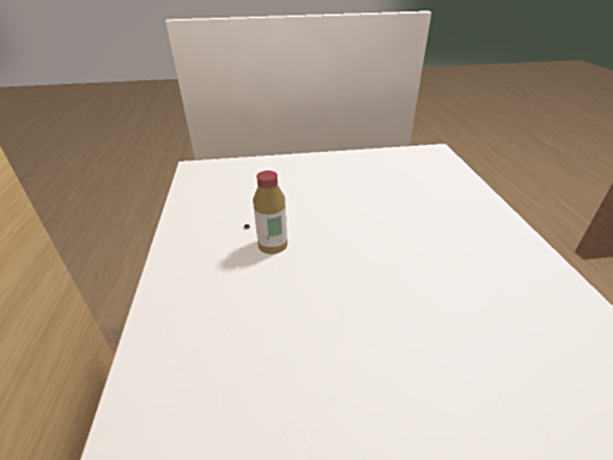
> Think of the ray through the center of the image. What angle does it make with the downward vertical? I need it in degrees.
roughly 53 deg
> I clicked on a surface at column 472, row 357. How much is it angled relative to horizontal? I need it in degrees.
roughly 0 deg
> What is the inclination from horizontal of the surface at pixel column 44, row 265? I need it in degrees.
roughly 90 deg
